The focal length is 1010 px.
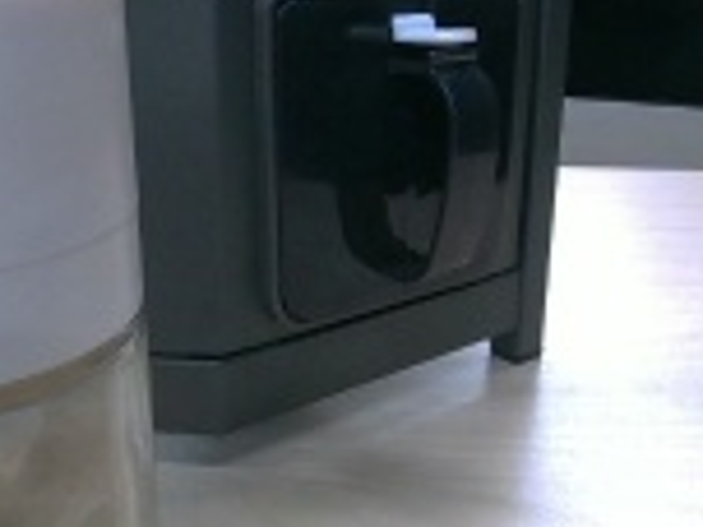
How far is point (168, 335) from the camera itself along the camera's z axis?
0.214m

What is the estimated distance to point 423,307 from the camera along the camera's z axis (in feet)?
0.818

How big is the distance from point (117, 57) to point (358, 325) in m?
0.132

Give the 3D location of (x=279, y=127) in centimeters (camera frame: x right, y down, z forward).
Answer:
(-1.4, -2.7, 20.1)

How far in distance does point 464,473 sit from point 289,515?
0.137 ft

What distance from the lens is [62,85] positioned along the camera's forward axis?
0.339 ft

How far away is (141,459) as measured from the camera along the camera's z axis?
0.434ft

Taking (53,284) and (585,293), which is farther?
(585,293)

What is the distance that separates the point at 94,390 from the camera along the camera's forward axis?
0.388 ft

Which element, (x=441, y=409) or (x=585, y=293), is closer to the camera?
(x=441, y=409)

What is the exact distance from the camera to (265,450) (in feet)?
0.777

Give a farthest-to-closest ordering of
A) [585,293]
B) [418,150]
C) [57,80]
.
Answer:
1. [585,293]
2. [418,150]
3. [57,80]

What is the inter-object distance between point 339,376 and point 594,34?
2.704ft

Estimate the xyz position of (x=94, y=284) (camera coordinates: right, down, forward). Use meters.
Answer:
(-0.029, 0.002, 0.113)

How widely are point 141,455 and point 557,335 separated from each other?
0.638 ft

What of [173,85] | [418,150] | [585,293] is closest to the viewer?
[173,85]

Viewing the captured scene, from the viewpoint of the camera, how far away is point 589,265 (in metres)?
0.364

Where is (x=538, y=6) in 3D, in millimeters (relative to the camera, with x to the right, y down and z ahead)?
(46, -63, 246)

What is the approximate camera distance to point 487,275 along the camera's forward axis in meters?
0.263

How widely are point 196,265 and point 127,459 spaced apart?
0.271ft

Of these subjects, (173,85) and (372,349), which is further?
(372,349)

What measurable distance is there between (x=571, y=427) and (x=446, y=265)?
0.061 metres

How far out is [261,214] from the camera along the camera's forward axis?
0.206m
